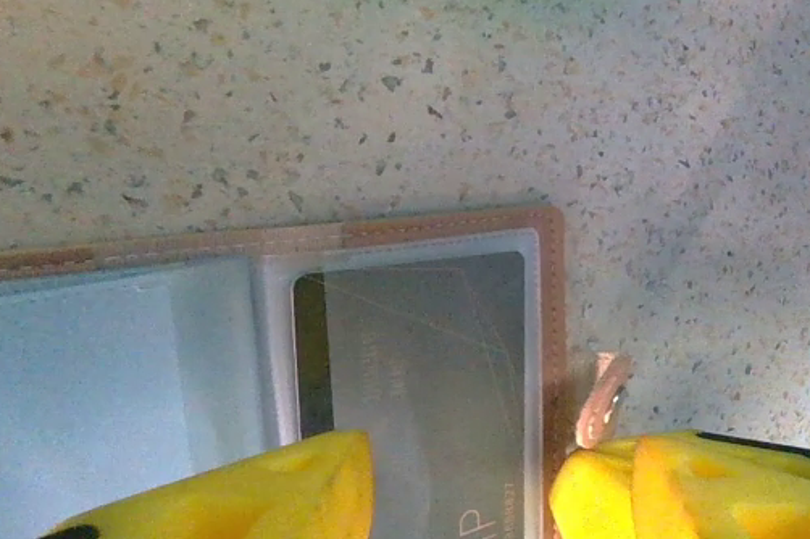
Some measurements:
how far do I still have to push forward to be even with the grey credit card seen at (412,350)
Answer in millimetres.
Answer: 50
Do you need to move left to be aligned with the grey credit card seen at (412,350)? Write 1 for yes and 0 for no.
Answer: 1
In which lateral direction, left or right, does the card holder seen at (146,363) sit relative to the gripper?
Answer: left
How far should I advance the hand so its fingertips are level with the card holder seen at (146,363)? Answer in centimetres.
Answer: 2.3
